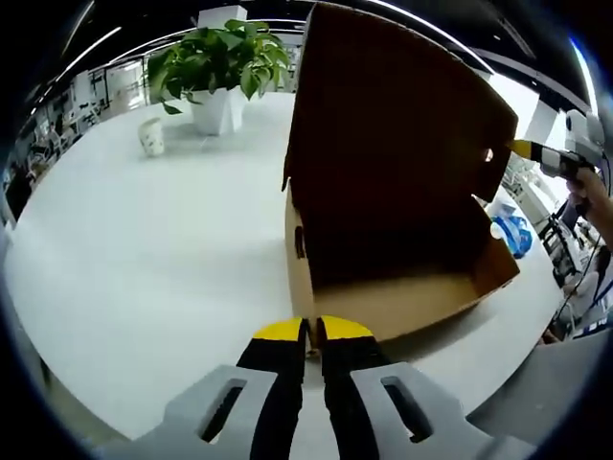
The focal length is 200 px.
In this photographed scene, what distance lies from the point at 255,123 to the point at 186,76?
0.268 metres

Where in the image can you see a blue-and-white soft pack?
(507, 235)

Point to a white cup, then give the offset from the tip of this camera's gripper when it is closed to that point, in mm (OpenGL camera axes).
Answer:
(150,136), offset (-361, 256, -183)

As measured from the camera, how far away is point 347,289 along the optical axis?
20.4cm

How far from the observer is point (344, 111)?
0.156 m

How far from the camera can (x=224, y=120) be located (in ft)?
1.346

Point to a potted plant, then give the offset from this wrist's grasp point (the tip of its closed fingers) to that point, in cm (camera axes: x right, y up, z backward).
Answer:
(221,67), offset (-18.3, 37.7, -15.7)

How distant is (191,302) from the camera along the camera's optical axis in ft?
0.586

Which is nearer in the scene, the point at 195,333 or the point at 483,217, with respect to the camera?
the point at 195,333

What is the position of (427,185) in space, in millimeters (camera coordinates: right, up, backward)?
(141, 53, -217)

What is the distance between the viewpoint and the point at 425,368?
0.161 m

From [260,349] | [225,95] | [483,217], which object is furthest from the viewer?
[225,95]

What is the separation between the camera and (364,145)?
18.1 centimetres

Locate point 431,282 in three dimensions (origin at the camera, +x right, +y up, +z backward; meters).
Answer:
(0.149, -0.068, -0.218)

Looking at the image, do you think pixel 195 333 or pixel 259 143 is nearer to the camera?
pixel 195 333

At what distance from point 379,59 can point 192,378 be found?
33.4 cm

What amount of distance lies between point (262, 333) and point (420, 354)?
19.3cm

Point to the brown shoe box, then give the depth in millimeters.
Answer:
(412, 305), 197 millimeters

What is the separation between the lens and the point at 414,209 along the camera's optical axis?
9.04 inches

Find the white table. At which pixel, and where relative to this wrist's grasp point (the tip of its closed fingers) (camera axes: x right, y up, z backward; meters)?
(145,268), offset (-0.211, -0.001, -0.063)

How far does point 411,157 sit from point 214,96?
417 mm

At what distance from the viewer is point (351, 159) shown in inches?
7.46
